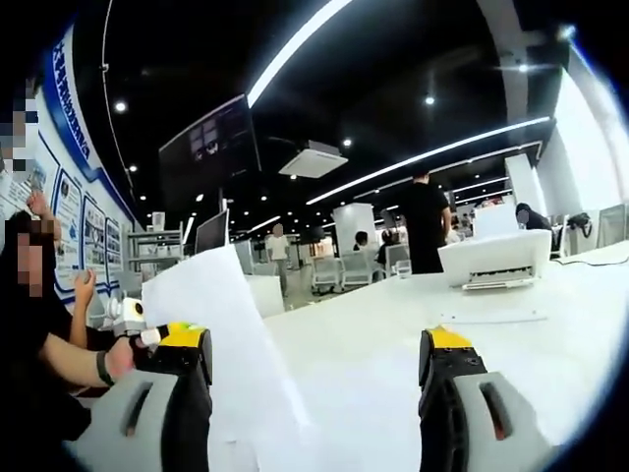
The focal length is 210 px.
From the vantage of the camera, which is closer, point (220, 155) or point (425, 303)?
point (425, 303)

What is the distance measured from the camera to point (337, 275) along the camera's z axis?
3.524 meters

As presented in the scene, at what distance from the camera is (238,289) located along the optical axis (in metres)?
0.281

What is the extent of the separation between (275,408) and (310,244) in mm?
5004

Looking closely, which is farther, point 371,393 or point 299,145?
point 299,145

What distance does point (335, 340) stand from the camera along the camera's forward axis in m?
0.390

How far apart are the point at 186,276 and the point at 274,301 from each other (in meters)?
1.796

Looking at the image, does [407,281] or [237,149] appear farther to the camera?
[407,281]

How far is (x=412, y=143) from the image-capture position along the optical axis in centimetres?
325.6

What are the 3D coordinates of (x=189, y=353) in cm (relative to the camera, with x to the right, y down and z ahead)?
(-5.8, 5.2, 7.1)

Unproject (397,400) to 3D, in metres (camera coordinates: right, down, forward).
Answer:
(0.095, 0.186, 0.170)

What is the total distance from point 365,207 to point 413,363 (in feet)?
18.002

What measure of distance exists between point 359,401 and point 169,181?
1.091 metres

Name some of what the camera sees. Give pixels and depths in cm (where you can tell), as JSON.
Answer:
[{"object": "seated person", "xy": [39, 344]}, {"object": "single loose sheet", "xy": [491, 317]}, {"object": "white table", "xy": [364, 353], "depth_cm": 31.4}, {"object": "white printer", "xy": [496, 261]}]

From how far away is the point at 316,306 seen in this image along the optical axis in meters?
0.704

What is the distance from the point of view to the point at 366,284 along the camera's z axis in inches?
117.92

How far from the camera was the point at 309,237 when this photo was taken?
5254 mm

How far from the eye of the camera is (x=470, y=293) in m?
0.473
